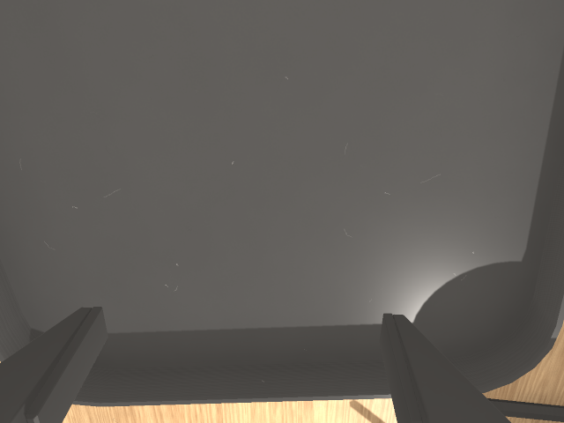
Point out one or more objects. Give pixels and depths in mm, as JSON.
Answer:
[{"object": "tray", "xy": [271, 181], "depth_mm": 212}, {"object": "pencil", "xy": [557, 412], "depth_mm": 263}]

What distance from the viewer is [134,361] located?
10.49 inches

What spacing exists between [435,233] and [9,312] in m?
0.221

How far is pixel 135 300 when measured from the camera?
0.247m

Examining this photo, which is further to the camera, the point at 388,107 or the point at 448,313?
the point at 448,313

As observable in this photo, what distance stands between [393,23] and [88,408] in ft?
0.914

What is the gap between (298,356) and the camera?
0.259 meters

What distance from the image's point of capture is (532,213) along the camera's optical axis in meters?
0.212

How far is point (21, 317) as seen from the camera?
253mm

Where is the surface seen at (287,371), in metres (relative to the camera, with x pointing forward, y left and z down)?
(0.256, -0.003, 0.089)

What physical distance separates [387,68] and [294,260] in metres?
0.101

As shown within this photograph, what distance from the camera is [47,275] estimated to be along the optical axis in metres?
0.242

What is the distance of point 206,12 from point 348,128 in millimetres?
74

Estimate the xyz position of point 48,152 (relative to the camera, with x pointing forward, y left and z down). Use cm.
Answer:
(21.2, 10.5, -2.7)

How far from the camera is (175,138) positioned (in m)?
0.206

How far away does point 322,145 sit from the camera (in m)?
0.203
